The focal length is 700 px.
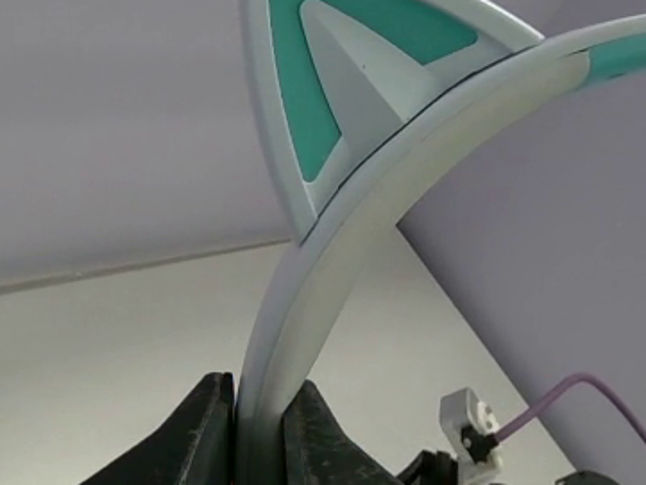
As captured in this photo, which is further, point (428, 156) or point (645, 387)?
point (645, 387)

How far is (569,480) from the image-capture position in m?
0.485

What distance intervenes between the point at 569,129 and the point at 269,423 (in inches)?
34.75

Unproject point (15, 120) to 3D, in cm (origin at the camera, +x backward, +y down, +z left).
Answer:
(-60.0, -10.4, 26.5)

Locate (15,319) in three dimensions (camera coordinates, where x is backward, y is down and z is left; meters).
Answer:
(-0.725, 0.082, 0.329)

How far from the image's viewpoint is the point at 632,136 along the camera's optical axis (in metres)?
0.867

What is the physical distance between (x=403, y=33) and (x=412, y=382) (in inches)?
32.90

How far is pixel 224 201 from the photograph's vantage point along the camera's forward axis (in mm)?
865

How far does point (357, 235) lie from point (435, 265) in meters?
1.004

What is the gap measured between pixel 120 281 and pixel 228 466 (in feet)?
2.403

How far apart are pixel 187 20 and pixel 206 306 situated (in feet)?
1.182

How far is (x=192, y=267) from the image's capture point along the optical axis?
89.2cm

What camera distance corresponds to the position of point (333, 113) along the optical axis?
12.4 cm

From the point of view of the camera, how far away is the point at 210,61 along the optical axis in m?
0.674

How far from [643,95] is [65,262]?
69.8 centimetres

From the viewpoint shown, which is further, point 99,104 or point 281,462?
point 99,104

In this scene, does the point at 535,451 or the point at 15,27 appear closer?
the point at 15,27

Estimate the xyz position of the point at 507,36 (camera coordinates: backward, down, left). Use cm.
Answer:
(-12.6, -3.5, -3.2)

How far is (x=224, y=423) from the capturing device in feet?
0.385

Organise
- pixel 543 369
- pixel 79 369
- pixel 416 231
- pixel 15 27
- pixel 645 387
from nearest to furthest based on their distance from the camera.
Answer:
pixel 15 27, pixel 79 369, pixel 645 387, pixel 543 369, pixel 416 231

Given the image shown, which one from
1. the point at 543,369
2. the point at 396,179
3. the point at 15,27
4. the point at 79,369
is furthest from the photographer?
the point at 543,369

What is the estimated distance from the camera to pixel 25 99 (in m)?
0.590

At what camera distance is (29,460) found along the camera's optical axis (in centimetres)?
63.0
